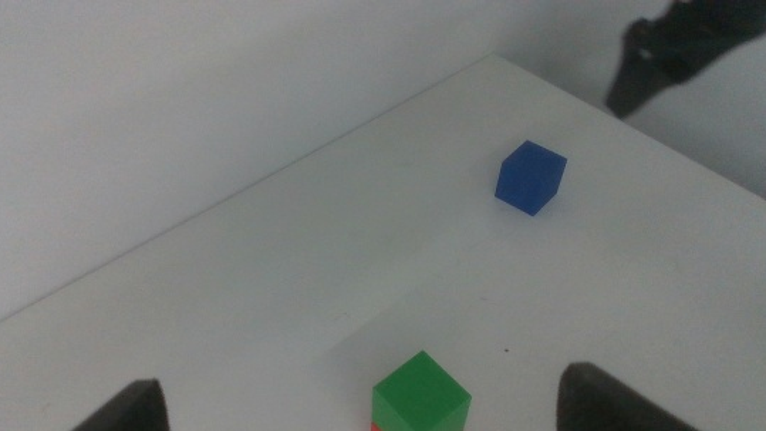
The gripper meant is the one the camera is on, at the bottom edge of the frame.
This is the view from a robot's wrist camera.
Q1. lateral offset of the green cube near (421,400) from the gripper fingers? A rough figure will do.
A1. The side offset from the fingertips to the green cube near (421,400) works out to 5 centimetres to the right.

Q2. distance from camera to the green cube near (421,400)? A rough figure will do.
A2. Measured from the camera, the green cube near (421,400) is 44 centimetres away.

